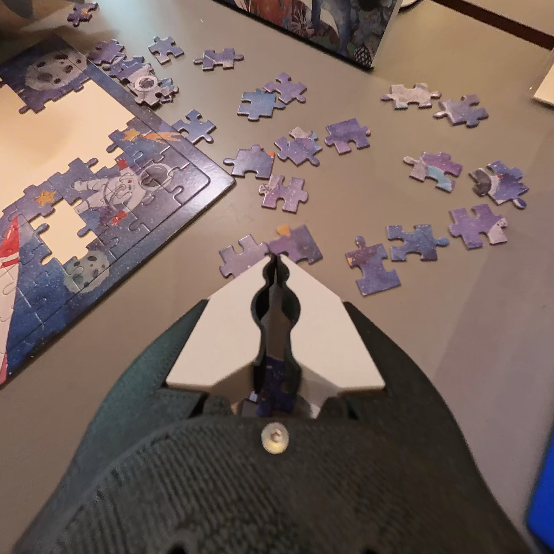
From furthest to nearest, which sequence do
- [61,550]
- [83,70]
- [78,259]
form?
[83,70] > [78,259] > [61,550]

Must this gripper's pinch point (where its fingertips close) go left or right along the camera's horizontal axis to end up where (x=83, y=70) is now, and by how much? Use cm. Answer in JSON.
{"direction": "left", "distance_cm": 20.0}

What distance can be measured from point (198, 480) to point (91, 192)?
0.230 metres

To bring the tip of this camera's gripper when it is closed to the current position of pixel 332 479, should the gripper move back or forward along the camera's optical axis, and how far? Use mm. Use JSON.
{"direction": "back", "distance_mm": 109}

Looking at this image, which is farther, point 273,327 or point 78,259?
point 78,259

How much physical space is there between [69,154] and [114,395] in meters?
0.247

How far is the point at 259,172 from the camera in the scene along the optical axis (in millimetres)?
189

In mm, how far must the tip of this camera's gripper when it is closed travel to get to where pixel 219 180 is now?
87

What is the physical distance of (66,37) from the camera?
0.259 m

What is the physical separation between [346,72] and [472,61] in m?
0.114

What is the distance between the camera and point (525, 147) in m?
0.182

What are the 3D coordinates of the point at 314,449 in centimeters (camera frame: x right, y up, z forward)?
(0.8, -3.6, 4.8)

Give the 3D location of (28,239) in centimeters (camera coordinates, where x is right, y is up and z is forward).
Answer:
(-19.4, 2.9, 18.1)

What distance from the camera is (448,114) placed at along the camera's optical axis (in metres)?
0.195

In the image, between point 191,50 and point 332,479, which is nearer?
point 332,479

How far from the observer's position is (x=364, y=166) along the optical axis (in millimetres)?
187

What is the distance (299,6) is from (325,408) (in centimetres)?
33.2

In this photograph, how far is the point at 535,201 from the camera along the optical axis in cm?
16.8

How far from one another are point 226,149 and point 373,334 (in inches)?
7.58

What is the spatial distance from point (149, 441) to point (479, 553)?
0.200 feet

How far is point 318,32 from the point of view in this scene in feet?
0.730

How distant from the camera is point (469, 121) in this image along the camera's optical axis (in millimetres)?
191

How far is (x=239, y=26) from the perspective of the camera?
24.9cm

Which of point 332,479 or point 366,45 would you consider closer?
point 332,479

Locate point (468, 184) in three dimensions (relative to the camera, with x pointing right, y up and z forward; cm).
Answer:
(14.5, 7.0, 17.6)

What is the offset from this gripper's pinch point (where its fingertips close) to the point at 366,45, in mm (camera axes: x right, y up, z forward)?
(79, 191, 53)

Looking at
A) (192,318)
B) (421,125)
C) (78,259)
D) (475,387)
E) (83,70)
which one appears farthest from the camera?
(83,70)
